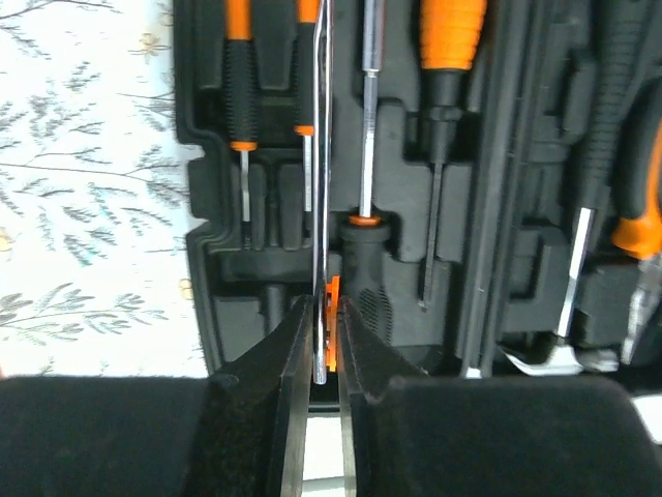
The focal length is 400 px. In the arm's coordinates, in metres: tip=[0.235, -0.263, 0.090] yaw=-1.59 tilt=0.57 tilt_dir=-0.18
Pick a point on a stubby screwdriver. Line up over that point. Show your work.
Stubby screwdriver: pixel (240, 80)
Going straight down, the gripper lands at: (311, 248)
Error right in the image ≈ -0.032 m
Error up in the image ≈ 0.081 m
Image right, in the arm's axes = (cos(yaw), sin(yaw)) = (cos(-1.59), sin(-1.59)) = (-0.019, -1.000)
Image up, in the arm's axes = (-sin(yaw), cos(yaw)) = (1.000, -0.019)
Move = error right × image right + error up × image up = -0.032 × (-0.019, -1.000) + 0.081 × (1.000, -0.019) = (0.082, 0.030) m
Goal = tip + move = (0.235, -0.263) + (0.082, 0.030) = (0.317, -0.233) m
Length of the move = √(0.082² + 0.030²) = 0.087 m
Already lined up (within 0.02 m)? 0.087 ≥ 0.02, so no
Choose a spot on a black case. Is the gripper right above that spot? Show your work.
Black case: pixel (504, 230)
Going straight down, the gripper lands at: (311, 248)
Error right in the image ≈ 0.095 m
Error up in the image ≈ 0.014 m
Image right, in the arm's axes = (cos(yaw), sin(yaw)) = (cos(-1.59), sin(-1.59)) = (-0.019, -1.000)
Image up, in the arm's axes = (-sin(yaw), cos(yaw)) = (1.000, -0.019)
Move = error right × image right + error up × image up = 0.095 × (-0.019, -1.000) + 0.014 × (1.000, -0.019) = (0.012, -0.095) m
Goal = tip + move = (0.235, -0.263) + (0.012, -0.095) = (0.247, -0.358) m
Length of the move = √(0.012² + (-0.095)²) = 0.096 m
Lined up (within 0.02 m)? 0.096 ≥ 0.02, so no
